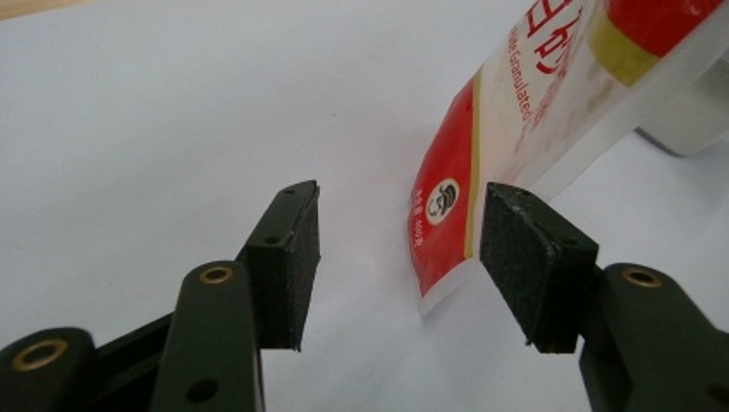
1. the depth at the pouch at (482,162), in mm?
152 mm or so.
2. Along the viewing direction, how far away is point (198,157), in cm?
20.0 cm.
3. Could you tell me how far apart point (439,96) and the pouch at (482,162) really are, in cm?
~12.5 cm
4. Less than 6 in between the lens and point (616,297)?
Yes.
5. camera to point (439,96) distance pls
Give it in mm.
The camera is 262 mm from point (439,96).
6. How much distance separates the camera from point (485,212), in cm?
I'd estimate 10.4 cm.
